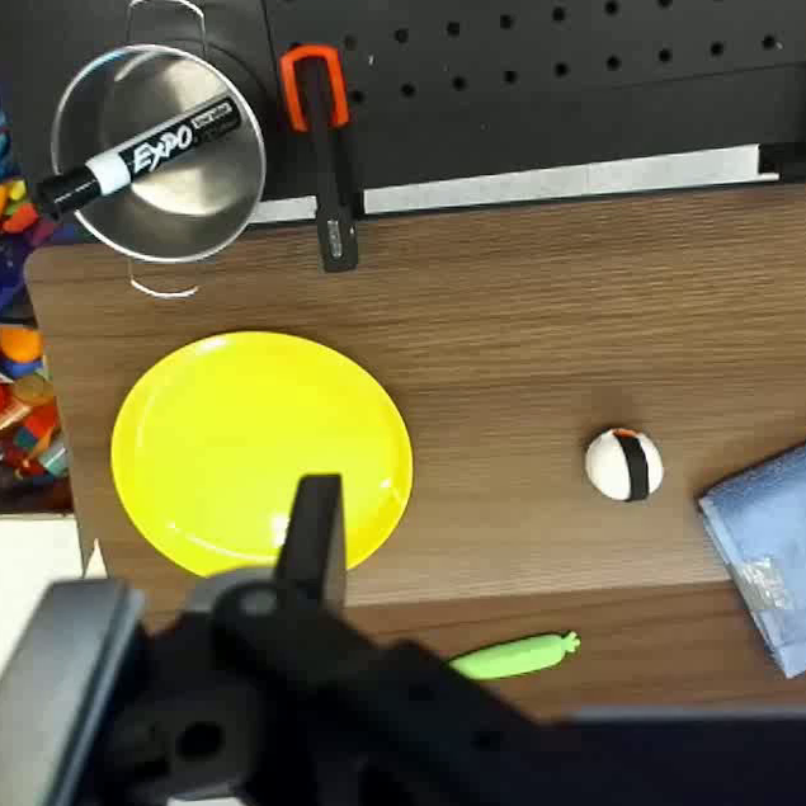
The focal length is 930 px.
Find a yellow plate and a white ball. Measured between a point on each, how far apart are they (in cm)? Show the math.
Yellow plate: at (255, 410), depth ≈ 58.4 cm
White ball: at (622, 448), depth ≈ 57.7 cm
Gap in the image plane ≈ 23.0 cm
Depth gap = 58.4 − 57.7 = 0.7 cm
Total distance = √(gap in the image plane² + depth gap²) = √(23.0² + 0.7²) = 23.0 cm
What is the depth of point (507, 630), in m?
0.677
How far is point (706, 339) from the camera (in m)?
0.579
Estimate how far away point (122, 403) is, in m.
0.584
